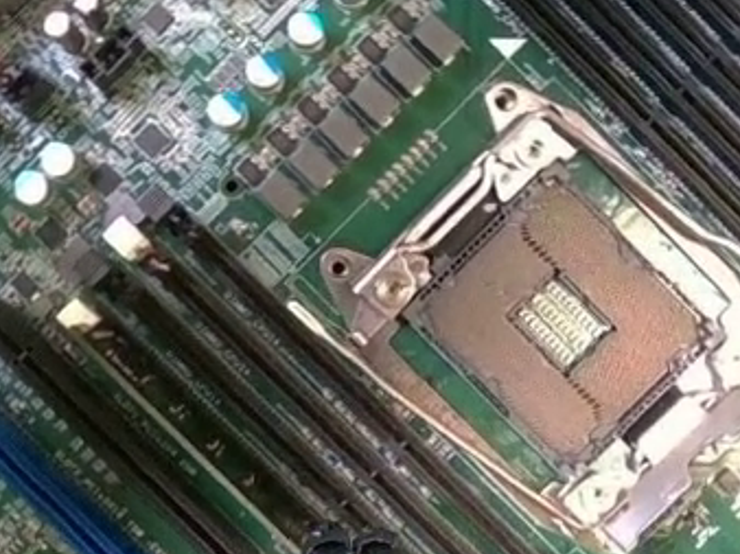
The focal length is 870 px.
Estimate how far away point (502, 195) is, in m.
0.205
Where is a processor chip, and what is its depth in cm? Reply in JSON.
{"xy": [548, 309], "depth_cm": 20.7}
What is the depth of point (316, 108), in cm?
20.6
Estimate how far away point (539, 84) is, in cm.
20.5
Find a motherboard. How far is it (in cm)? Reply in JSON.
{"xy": [403, 189], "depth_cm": 20.7}
